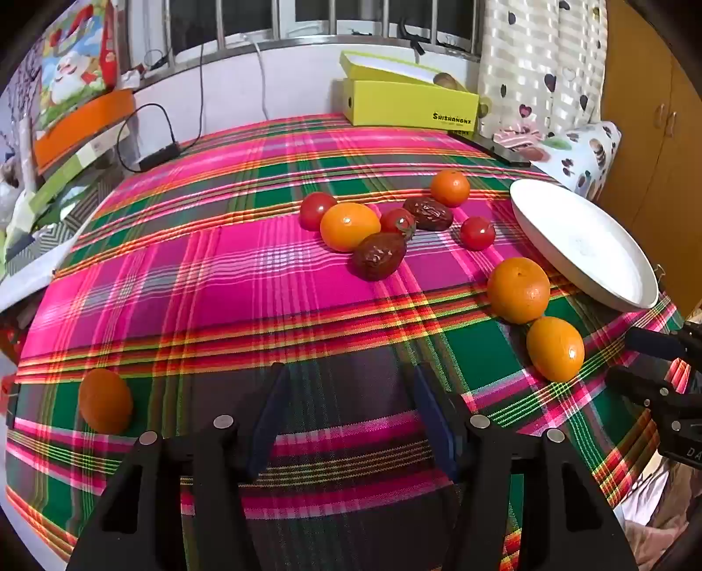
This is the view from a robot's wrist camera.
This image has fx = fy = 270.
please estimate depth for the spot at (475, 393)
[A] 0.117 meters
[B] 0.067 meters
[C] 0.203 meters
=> A
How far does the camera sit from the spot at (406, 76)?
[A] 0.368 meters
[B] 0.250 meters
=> A
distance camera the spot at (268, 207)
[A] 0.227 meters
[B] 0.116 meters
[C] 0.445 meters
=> A
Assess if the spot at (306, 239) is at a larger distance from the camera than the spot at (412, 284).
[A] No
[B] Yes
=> B
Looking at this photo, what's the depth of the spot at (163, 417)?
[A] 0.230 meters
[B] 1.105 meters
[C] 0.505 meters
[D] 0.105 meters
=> D
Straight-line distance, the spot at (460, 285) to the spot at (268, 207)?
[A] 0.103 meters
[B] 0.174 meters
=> B
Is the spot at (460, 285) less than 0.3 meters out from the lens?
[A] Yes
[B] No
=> A
